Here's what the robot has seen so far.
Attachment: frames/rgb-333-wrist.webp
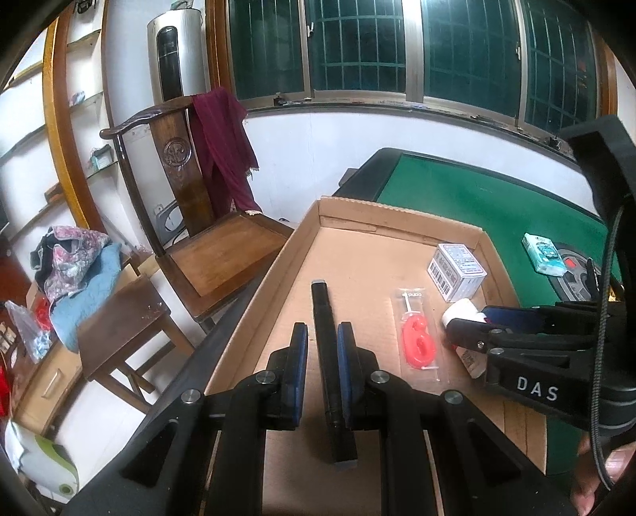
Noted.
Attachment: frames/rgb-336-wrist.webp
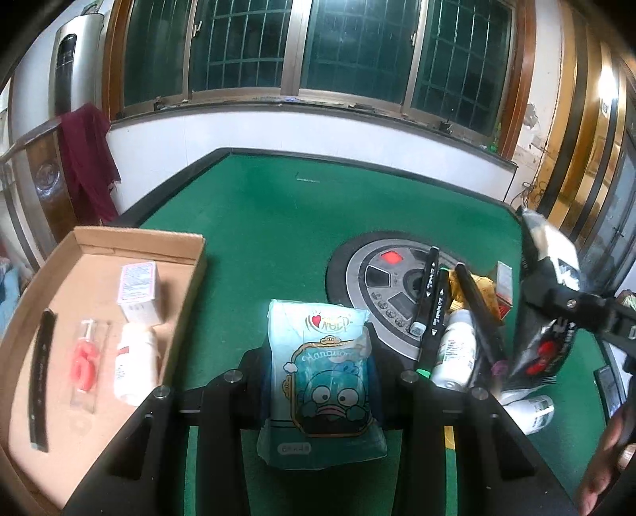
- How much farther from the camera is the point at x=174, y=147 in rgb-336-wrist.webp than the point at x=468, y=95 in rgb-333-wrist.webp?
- 9.2 inches
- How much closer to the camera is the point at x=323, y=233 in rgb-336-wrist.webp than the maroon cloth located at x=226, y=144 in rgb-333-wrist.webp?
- 15.1 inches
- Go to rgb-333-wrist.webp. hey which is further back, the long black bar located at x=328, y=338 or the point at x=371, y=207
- The point at x=371, y=207
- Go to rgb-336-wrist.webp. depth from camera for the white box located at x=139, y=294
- About 5.7 inches
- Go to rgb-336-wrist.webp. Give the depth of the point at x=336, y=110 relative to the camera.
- About 37.7 inches
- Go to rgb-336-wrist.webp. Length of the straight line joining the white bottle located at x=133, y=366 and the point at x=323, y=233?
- About 9.8 inches
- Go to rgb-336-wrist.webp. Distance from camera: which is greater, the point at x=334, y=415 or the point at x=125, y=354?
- The point at x=125, y=354
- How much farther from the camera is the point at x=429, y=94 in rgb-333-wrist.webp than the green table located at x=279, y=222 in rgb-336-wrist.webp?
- 24.3 inches
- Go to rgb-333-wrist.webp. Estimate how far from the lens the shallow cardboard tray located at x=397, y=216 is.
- About 9.5 inches
